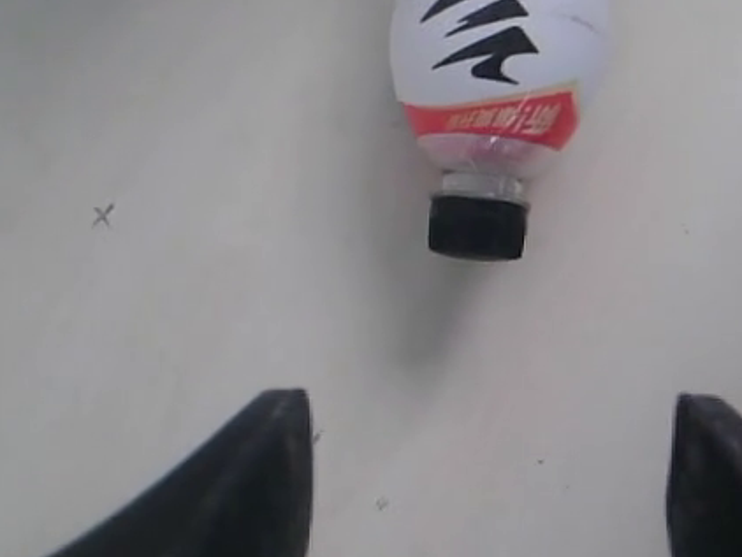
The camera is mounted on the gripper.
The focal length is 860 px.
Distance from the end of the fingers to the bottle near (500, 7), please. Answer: approximately 151 millimeters
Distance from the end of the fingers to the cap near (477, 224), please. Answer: approximately 140 millimeters
